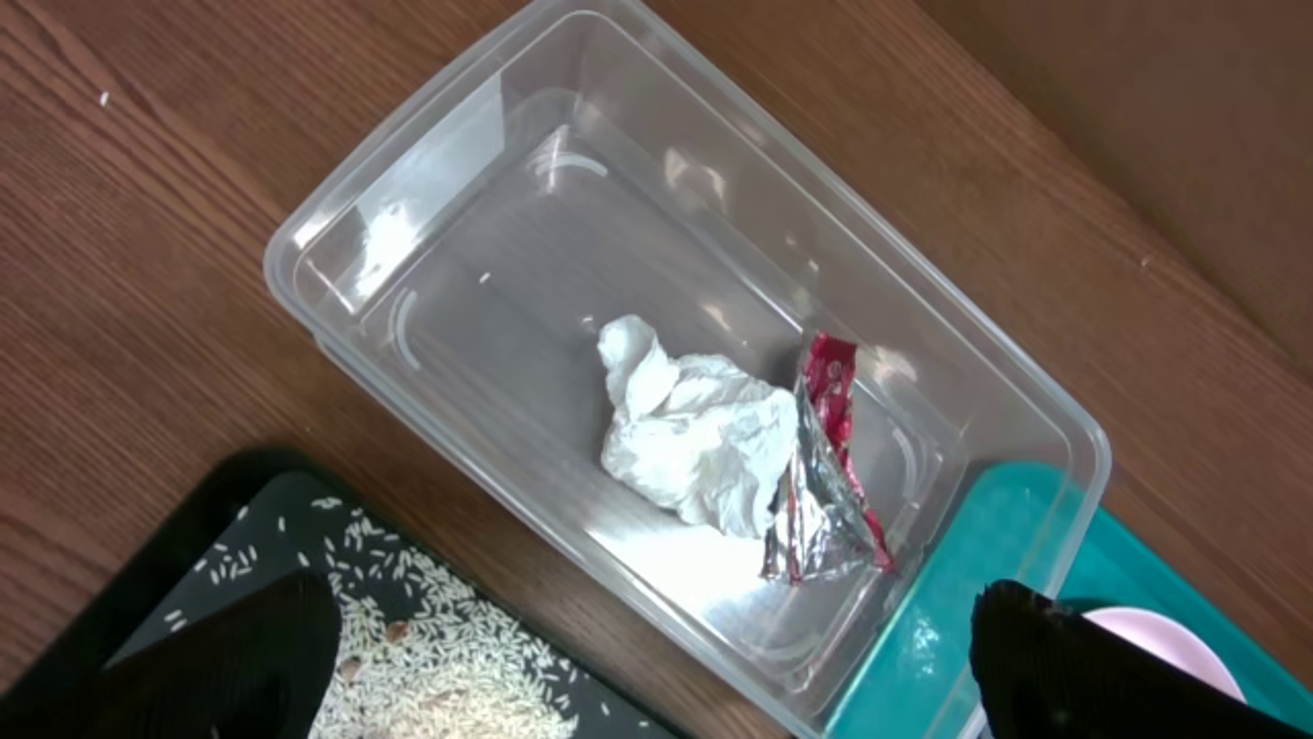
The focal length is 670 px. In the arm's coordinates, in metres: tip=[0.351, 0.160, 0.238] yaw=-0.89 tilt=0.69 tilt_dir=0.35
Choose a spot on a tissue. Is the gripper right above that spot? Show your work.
Tissue: pixel (704, 421)
Spot straight below the gripper: (528, 533)
Gap right in the picture ~ 0.077 m
Gap up in the picture ~ 0.054 m
Picture right, in the arm's axes = (cos(yaw), sin(yaw)) = (cos(-0.89), sin(-0.89)) = (0.629, -0.777)
Picture up, in the arm's axes = (-sin(yaw), cos(yaw)) = (0.777, 0.629)
Move = gap right * picture right + gap up * picture up = 0.077 * (0.629, -0.777) + 0.054 * (0.777, 0.629) = (0.090, -0.026) m
New position = tip + move = (0.351, 0.160) + (0.090, -0.026) = (0.441, 0.134) m
Length of the move = sqrt(0.090**2 + (-0.026)**2) = 0.094 m
Lined up (within 0.02 m)? 0.094 >= 0.02, so no
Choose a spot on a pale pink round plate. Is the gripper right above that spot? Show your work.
Pale pink round plate: pixel (1137, 625)
Spot straight below the gripper: (528, 533)
Gap right in the picture ~ 0.348 m
Gap up in the picture ~ -0.054 m
Picture right, in the arm's axes = (cos(yaw), sin(yaw)) = (cos(-0.89), sin(-0.89)) = (0.629, -0.777)
Picture up, in the arm's axes = (-sin(yaw), cos(yaw)) = (0.777, 0.629)
Move = gap right * picture right + gap up * picture up = 0.348 * (0.629, -0.777) + (-0.054) * (0.777, 0.629) = (0.177, -0.304) m
New position = tip + move = (0.351, 0.160) + (0.177, -0.304) = (0.528, -0.144) m
Length of the move = sqrt(0.177**2 + (-0.304)**2) = 0.352 m
Lined up (within 0.02 m)? 0.352 >= 0.02, so no
